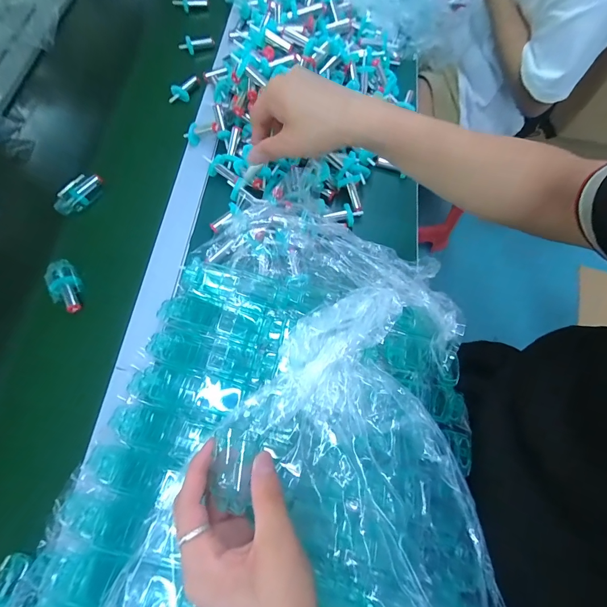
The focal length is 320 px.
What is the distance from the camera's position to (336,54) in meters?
0.43

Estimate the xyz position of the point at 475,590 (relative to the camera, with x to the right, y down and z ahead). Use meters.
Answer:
(0.151, 0.253, 0.285)

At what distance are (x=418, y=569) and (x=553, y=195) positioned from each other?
0.36 m

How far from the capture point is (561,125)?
933mm

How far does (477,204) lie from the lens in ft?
1.10

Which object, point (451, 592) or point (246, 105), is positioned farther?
point (246, 105)

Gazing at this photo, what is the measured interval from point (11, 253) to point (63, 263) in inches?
23.98

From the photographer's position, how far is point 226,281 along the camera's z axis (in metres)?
0.38

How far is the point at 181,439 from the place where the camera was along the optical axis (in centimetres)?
31.2

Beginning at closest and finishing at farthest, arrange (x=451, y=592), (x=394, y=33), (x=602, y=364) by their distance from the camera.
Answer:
(x=451, y=592), (x=602, y=364), (x=394, y=33)

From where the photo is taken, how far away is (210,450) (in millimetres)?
247

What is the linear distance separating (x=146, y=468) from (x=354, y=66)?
1.855ft

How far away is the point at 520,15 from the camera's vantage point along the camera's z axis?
1.920 feet

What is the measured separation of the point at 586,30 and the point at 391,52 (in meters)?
0.30

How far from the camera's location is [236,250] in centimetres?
37.6

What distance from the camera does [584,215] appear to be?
0.944 ft

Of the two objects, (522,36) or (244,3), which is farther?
(522,36)

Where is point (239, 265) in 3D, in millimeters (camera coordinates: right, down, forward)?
(-74, -44, 373)

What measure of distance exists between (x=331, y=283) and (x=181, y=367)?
188mm

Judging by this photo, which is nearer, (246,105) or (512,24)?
(246,105)

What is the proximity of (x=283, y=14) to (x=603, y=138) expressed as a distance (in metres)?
1.04

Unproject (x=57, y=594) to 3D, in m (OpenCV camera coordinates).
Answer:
(-0.209, 0.247, 0.275)

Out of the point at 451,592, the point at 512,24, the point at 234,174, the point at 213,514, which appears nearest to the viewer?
the point at 213,514
